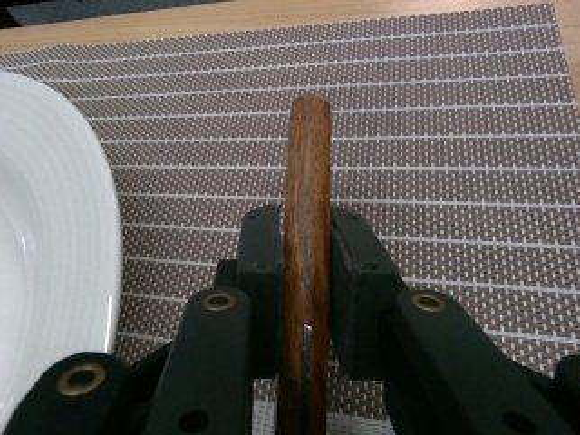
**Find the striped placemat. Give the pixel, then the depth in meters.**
(472, 182), 0.12 m

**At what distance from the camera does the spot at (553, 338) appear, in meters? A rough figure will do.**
0.10 m

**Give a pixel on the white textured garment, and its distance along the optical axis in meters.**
no white textured garment in this image

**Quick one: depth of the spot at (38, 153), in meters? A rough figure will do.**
0.12 m

